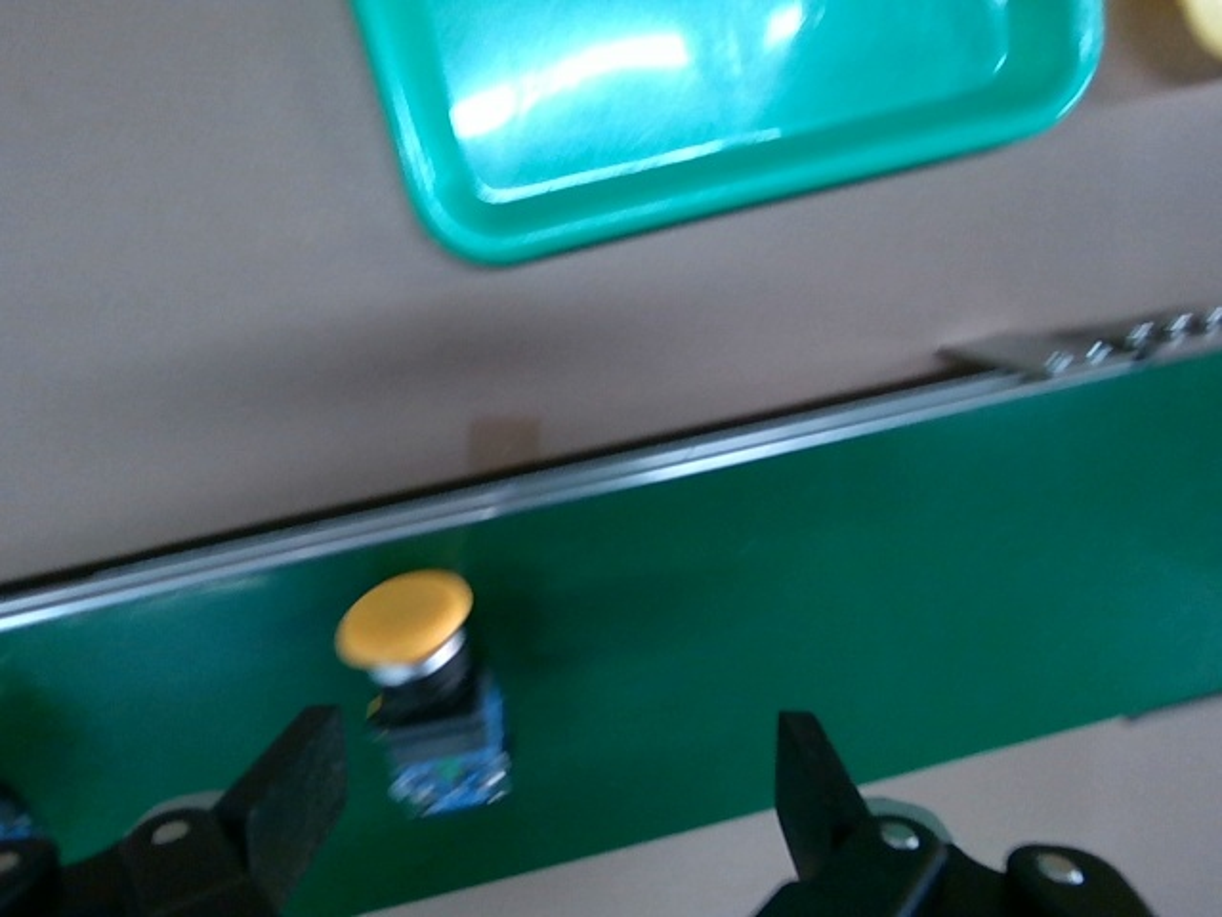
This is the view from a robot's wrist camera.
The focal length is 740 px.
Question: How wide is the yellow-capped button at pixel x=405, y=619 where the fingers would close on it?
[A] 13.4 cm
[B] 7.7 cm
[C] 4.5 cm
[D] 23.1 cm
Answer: C

